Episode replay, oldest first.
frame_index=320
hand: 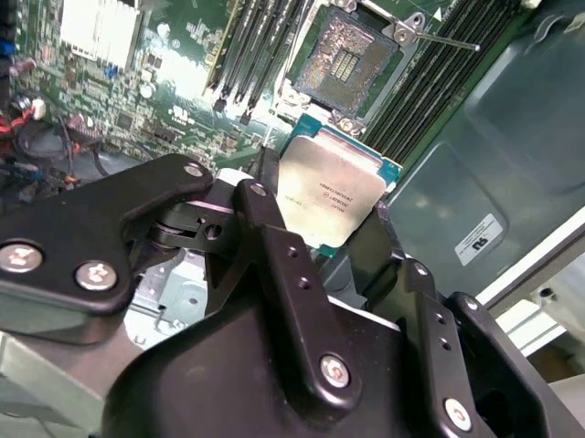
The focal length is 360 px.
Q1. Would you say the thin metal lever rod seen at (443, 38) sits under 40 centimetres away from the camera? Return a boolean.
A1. True

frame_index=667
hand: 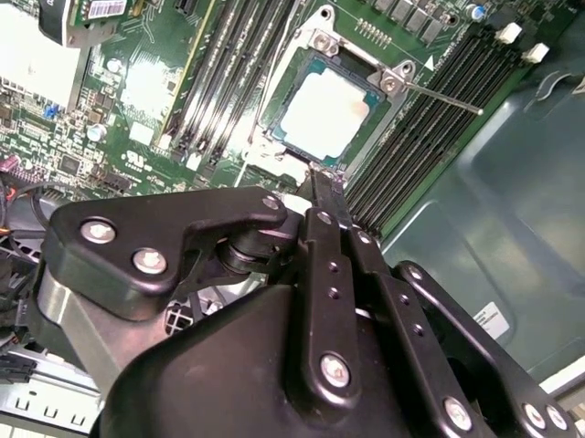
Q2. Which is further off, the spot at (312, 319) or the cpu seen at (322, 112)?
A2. The cpu seen at (322, 112).

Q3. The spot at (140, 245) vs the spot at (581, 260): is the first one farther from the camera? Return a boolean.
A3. False

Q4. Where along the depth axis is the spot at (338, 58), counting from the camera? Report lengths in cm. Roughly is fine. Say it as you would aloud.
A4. Twenty-one centimetres.

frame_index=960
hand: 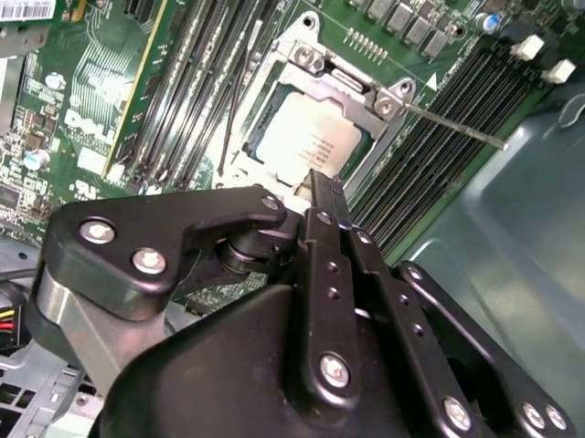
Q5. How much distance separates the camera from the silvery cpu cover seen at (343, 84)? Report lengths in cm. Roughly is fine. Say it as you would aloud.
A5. Seventeen centimetres.

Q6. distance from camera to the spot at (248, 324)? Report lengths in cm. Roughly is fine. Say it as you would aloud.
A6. Seven centimetres.

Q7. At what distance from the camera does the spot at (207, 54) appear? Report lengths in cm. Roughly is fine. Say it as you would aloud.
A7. Seventeen centimetres.

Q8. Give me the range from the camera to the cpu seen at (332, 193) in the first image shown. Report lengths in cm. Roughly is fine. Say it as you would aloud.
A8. Fourteen centimetres.

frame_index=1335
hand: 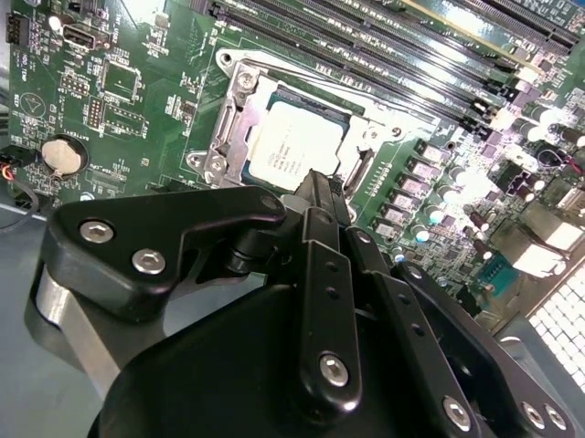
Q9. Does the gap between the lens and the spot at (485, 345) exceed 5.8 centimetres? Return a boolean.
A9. True

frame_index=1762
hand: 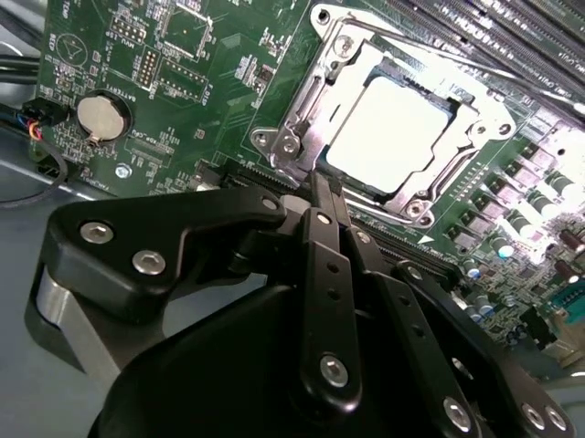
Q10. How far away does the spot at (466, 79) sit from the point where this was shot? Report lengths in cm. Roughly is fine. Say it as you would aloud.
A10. Fifteen centimetres.

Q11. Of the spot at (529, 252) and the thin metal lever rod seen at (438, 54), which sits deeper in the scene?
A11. The spot at (529, 252).

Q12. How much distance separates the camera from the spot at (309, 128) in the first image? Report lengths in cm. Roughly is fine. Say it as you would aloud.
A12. Fourteen centimetres.

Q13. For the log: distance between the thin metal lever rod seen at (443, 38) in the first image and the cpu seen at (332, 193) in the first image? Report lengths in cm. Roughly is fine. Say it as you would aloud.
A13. Seventeen centimetres.

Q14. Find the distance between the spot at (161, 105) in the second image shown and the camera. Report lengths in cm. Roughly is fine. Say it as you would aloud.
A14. Twenty-two centimetres.

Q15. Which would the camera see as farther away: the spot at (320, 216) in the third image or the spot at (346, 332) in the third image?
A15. The spot at (320, 216) in the third image.

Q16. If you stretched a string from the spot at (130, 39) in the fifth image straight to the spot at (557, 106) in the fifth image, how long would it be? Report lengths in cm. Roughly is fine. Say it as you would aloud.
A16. Eighteen centimetres.

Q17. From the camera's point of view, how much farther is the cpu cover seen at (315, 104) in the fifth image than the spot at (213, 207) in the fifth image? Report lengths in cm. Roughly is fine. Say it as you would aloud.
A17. Five centimetres.

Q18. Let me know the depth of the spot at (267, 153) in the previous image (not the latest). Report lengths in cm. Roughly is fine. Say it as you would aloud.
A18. Nineteen centimetres.

